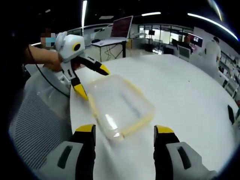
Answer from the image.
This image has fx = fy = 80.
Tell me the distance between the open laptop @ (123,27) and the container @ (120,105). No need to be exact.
About 69 centimeters, straight-line.

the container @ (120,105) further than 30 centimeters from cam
No

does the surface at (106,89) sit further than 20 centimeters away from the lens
Yes

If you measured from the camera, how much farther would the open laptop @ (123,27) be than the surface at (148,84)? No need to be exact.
22 centimeters farther.

